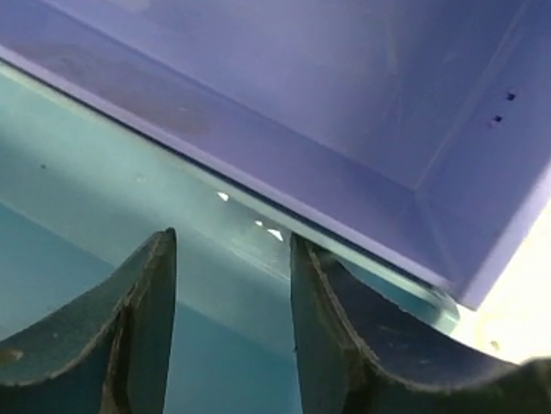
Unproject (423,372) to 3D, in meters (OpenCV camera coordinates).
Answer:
(0.016, 0.018, 0.067)

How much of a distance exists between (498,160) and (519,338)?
0.282 feet

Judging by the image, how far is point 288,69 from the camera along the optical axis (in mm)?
187

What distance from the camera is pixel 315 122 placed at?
0.19 meters

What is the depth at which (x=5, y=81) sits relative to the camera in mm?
202

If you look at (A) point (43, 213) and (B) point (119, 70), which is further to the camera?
(A) point (43, 213)

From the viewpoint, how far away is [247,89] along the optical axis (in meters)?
0.19

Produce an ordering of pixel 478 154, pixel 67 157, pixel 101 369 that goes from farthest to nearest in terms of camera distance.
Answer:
pixel 67 157 → pixel 478 154 → pixel 101 369

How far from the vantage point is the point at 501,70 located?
17.0 centimetres

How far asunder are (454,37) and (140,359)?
0.436 ft

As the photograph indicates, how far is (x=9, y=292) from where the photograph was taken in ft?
0.61

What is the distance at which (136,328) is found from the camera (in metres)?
0.09

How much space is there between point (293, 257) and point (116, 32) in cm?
10.7

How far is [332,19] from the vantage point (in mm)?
179

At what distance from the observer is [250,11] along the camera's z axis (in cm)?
18.3

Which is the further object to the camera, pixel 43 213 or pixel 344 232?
pixel 43 213

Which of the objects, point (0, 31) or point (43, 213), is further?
point (43, 213)

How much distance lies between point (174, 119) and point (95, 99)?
0.02 meters

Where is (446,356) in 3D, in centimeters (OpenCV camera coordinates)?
(2.1, 1.8, 7.5)

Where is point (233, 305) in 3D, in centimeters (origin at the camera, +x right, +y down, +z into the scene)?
(-1.5, 3.4, 21.4)

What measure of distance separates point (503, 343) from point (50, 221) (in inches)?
6.38

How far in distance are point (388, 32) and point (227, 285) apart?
100 mm

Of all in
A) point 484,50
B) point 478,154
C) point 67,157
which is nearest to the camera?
point 478,154
